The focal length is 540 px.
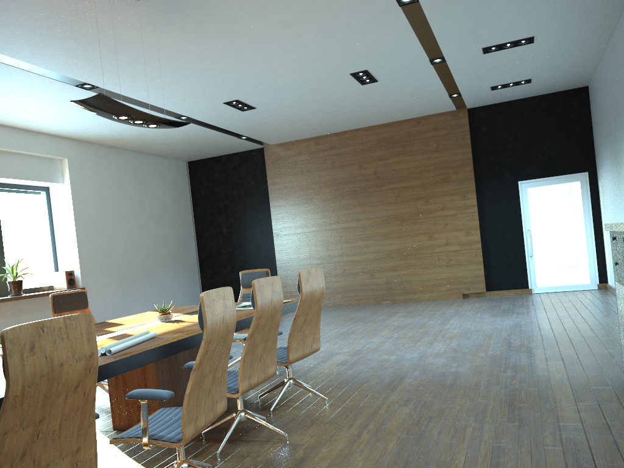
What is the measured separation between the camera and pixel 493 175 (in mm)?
10482

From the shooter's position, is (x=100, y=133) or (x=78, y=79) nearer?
(x=78, y=79)

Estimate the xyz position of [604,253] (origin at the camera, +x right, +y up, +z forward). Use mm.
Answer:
(5349, 105, 9861)

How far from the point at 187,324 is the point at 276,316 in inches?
33.9

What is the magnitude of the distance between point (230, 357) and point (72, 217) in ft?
23.9

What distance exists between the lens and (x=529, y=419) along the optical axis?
11.8 feet

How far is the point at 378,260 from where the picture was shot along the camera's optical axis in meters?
11.3

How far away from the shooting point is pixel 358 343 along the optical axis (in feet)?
23.1

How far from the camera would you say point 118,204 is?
34.9 ft

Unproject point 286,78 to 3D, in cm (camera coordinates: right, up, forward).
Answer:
(-36, 254, 760)

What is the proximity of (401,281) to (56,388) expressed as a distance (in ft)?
31.4

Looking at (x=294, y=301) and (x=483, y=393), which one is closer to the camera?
(x=483, y=393)

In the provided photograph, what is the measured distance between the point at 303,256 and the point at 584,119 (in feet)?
20.0

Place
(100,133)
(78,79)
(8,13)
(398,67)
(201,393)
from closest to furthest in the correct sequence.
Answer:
(201,393)
(8,13)
(78,79)
(398,67)
(100,133)

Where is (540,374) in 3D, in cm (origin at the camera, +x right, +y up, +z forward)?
(197, -99, 464)

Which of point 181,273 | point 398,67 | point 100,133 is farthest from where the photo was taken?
point 181,273

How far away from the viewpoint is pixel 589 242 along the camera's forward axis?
32.6 ft

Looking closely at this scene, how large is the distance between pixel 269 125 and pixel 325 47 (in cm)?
376

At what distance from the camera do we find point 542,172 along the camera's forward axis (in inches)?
400

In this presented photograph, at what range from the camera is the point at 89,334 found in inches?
84.0

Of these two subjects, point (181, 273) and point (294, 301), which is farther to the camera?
point (181, 273)

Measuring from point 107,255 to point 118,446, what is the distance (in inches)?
272

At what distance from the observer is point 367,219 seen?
37.2ft
